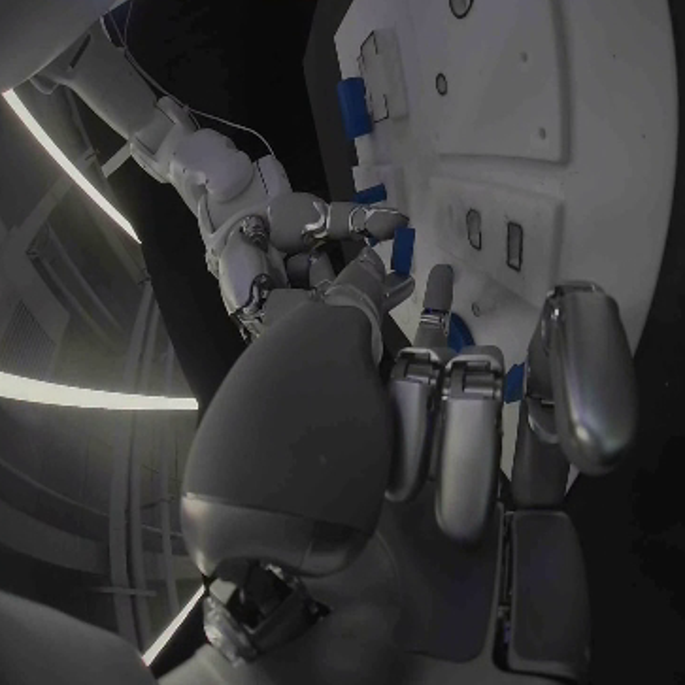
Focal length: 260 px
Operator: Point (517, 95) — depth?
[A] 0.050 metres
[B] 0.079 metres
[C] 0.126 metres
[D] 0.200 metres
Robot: B
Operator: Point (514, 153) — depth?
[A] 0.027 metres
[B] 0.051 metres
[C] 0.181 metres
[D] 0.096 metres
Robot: D
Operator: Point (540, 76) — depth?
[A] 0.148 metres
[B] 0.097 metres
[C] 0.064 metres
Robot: C
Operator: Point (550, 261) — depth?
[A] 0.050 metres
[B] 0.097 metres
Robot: B
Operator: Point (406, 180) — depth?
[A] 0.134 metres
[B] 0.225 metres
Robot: B
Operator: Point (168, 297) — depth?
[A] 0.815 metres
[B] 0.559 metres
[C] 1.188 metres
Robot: C
